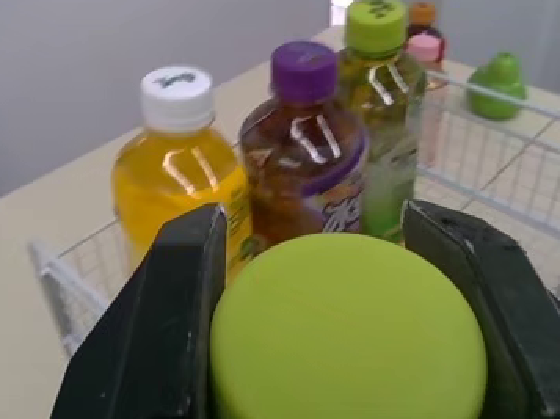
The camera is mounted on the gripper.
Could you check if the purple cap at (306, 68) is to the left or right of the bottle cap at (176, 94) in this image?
right

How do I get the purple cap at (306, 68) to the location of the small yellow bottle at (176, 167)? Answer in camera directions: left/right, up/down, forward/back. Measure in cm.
5.5 cm left / 4.3 cm down / 1.2 cm back

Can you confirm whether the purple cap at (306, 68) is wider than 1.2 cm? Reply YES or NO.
YES

